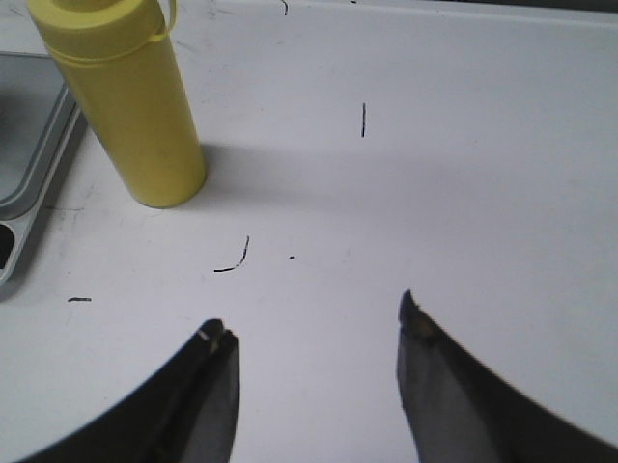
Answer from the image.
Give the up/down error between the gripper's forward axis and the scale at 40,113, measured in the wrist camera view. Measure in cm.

up: 2.0

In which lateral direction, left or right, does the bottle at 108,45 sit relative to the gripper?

left

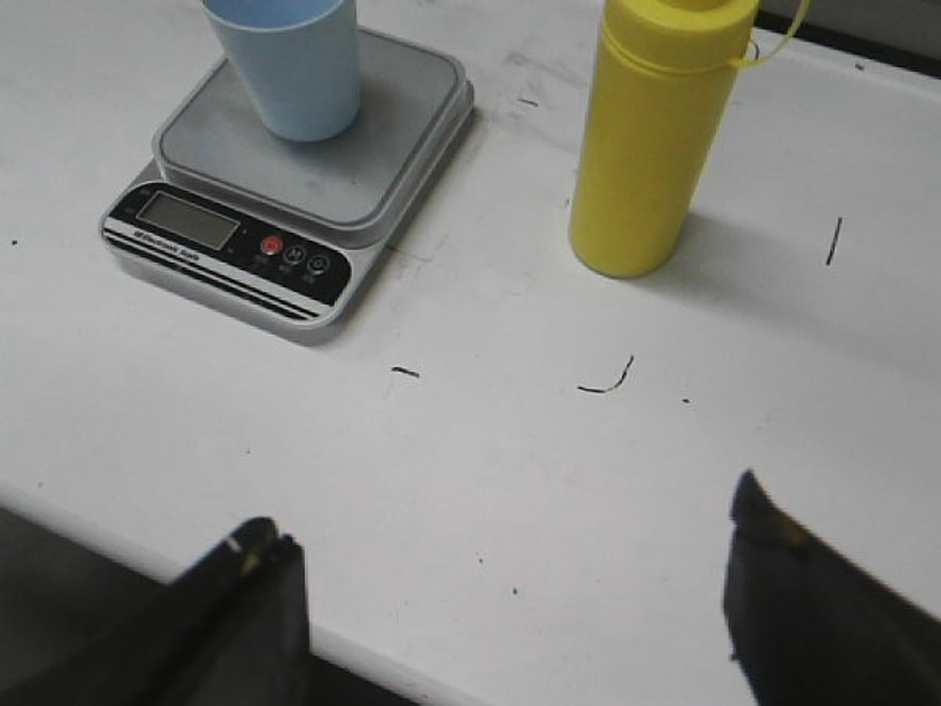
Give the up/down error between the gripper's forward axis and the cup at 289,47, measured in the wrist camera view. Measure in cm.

up: 7.9

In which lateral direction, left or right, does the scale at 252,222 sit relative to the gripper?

left

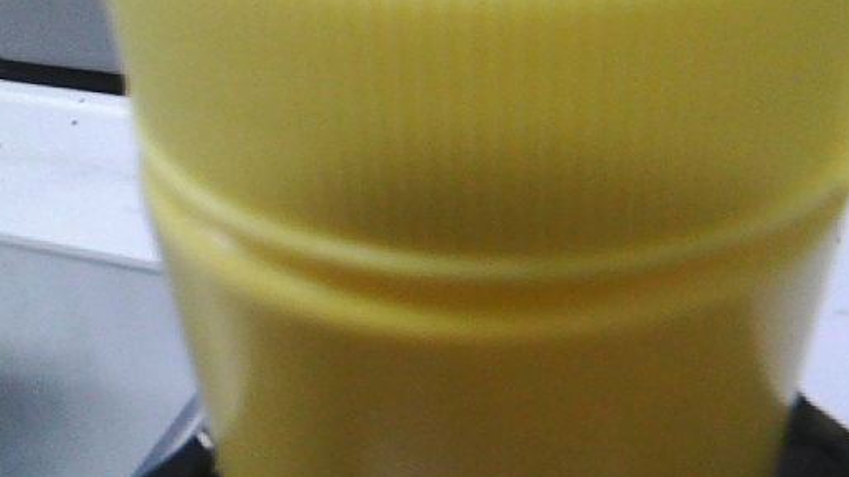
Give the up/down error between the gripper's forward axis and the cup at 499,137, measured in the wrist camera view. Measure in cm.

up: 4.0

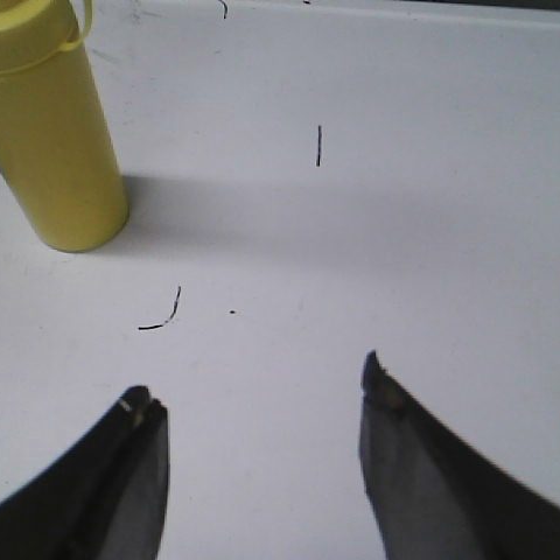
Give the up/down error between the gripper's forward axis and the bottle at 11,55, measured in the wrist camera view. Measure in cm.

up: 6.9

